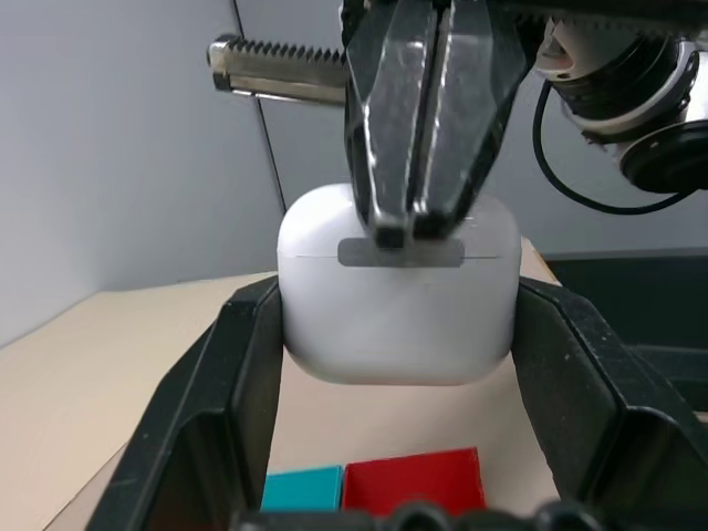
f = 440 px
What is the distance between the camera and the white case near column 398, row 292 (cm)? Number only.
8.6
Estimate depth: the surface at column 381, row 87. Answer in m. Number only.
0.067
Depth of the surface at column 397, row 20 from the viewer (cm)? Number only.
7.1
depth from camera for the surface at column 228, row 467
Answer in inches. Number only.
2.5
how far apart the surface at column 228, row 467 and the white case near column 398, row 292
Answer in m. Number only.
0.043
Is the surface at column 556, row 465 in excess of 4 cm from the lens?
yes
